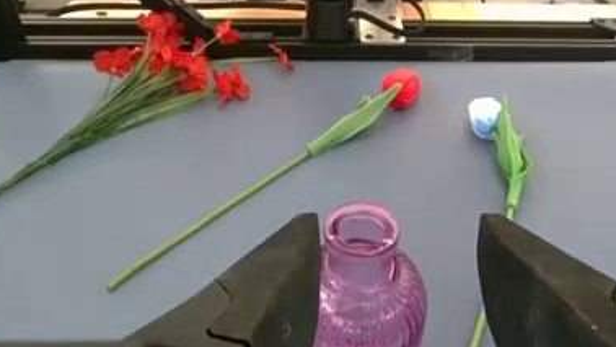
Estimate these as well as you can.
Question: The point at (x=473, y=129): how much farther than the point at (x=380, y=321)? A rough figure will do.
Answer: 26 cm

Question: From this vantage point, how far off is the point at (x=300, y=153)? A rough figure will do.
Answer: 45 cm

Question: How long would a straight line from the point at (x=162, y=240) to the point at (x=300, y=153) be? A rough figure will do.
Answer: 14 cm

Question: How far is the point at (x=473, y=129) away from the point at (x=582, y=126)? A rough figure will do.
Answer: 11 cm

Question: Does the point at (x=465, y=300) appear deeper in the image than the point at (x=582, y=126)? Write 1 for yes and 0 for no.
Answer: 0

